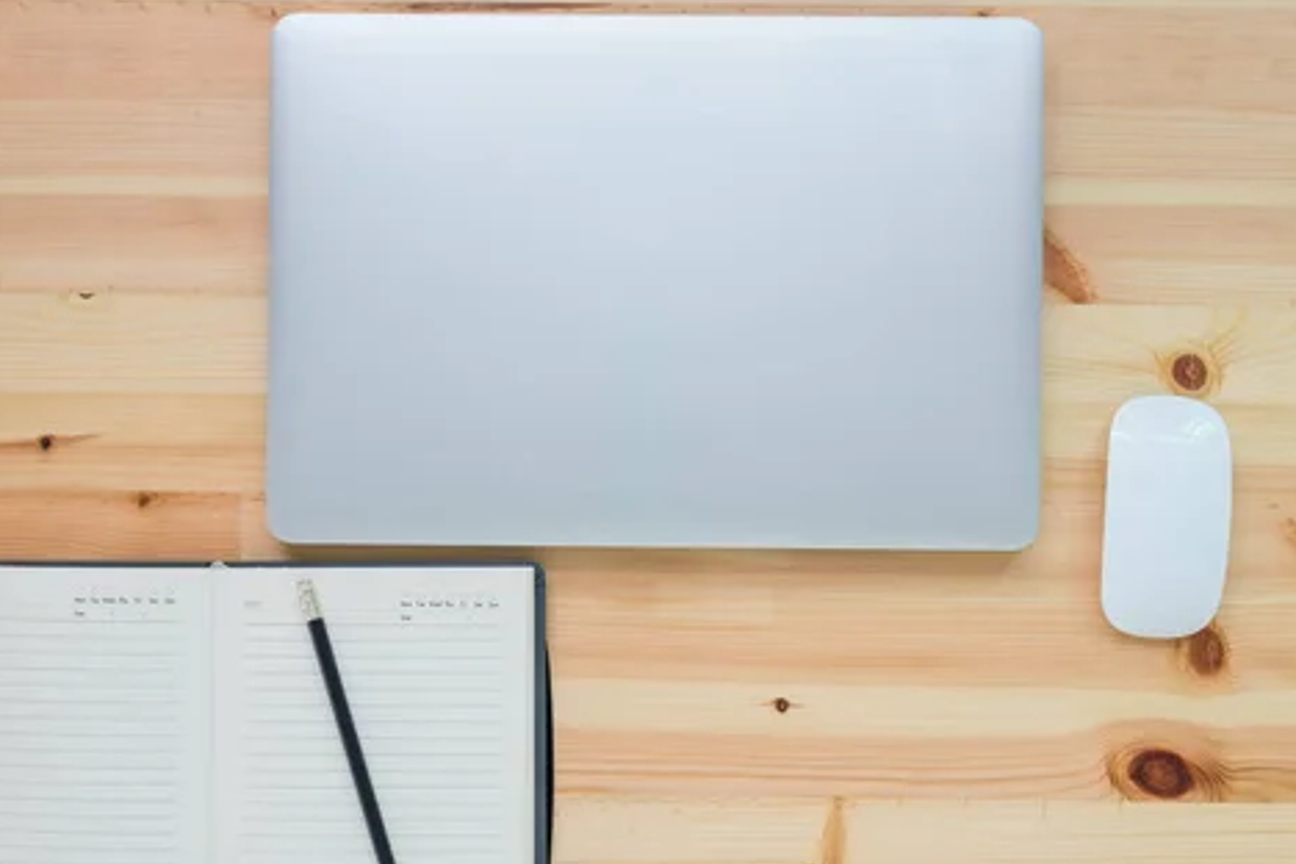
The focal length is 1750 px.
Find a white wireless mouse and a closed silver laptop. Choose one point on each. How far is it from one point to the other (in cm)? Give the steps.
White wireless mouse: at (1167, 516), depth ≈ 81.1 cm
Closed silver laptop: at (654, 281), depth ≈ 80.4 cm
Offset in the image plane ≈ 26.1 cm
Depth offset = 81.1 − 80.4 = 0.7 cm
Straight-line distance = √(offset in the image plane² + depth offset²) = √(26.1² + 0.7²) = 26.1 cm
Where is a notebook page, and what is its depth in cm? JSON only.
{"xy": [56, 787], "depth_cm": 82.6}
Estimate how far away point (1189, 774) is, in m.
0.83
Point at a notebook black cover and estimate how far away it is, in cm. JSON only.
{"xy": [538, 721], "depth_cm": 82.4}
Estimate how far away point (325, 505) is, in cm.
81.2
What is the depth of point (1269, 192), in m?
0.84
